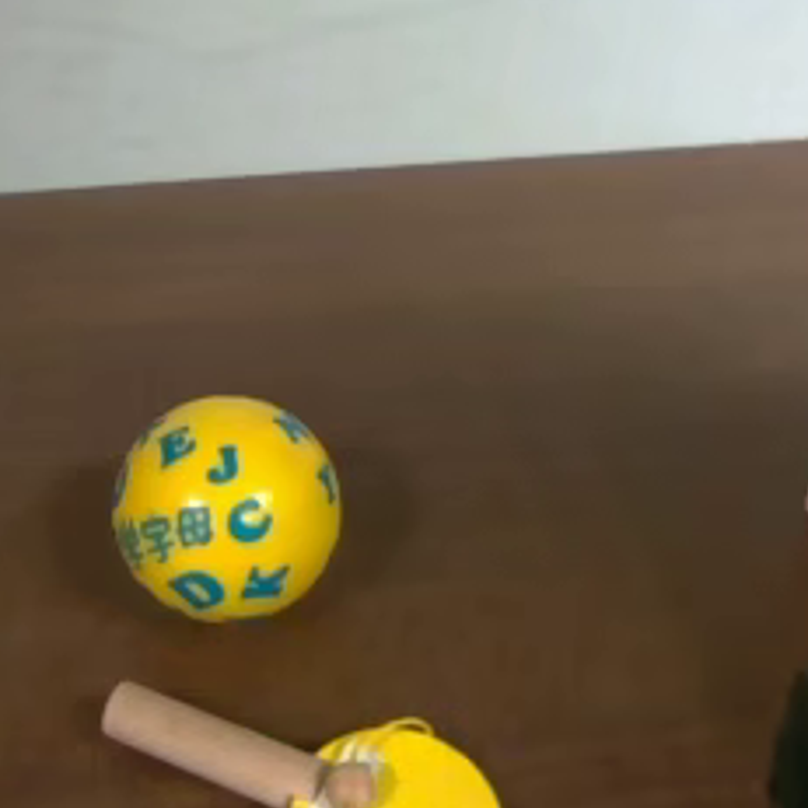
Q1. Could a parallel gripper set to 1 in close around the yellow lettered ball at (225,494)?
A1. no

